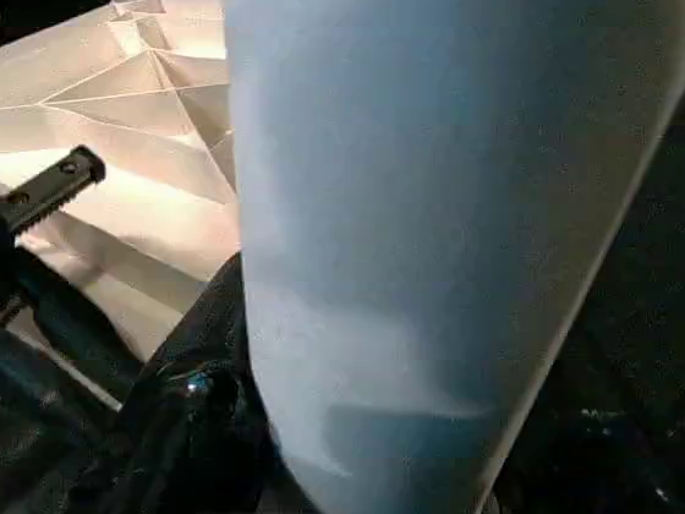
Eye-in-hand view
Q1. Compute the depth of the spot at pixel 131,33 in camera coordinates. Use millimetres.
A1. ~475 millimetres

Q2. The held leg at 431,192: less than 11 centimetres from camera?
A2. Yes

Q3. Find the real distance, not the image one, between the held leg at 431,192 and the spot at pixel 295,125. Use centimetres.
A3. ~1.4 centimetres

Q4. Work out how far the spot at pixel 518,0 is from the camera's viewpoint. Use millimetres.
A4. ~36 millimetres

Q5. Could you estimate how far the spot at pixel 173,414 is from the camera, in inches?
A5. ~2.5 inches

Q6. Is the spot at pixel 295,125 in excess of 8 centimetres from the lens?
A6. No

